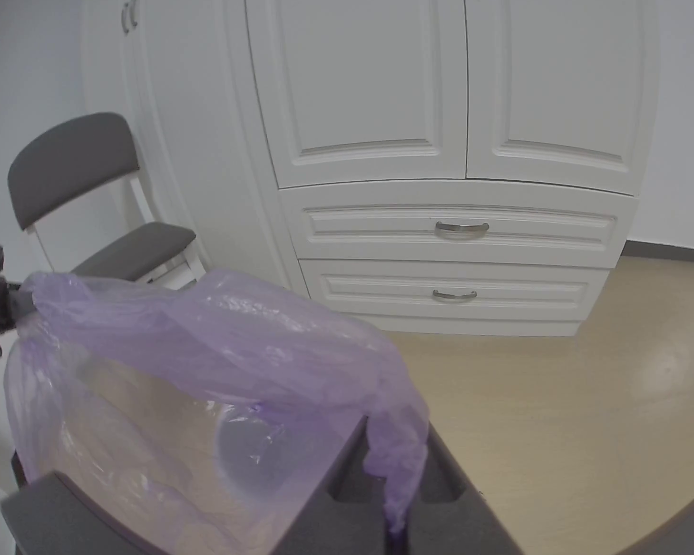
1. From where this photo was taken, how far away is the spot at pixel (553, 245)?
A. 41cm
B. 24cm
A
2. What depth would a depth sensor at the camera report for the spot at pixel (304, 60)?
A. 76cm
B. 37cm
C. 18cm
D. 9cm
B
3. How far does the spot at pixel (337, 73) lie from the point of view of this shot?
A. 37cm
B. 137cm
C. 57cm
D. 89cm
A
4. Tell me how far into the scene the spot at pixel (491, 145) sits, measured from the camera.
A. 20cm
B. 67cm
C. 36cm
C
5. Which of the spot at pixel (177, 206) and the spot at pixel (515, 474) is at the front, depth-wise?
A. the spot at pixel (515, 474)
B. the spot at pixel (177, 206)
A
